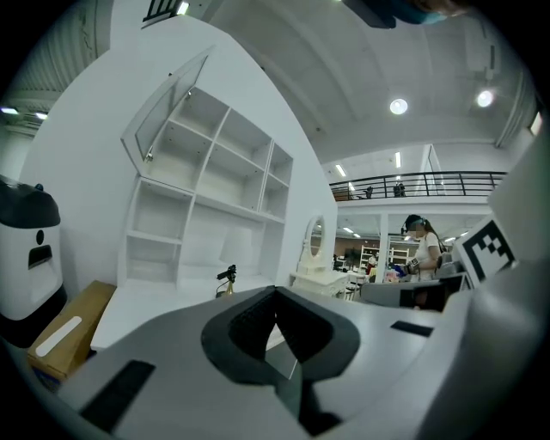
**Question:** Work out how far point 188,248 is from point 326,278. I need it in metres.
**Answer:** approximately 1.45 m

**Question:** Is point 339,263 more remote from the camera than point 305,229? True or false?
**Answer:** true

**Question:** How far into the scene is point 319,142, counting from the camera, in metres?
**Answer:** approximately 4.60 m

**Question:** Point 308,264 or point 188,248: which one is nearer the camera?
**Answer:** point 188,248

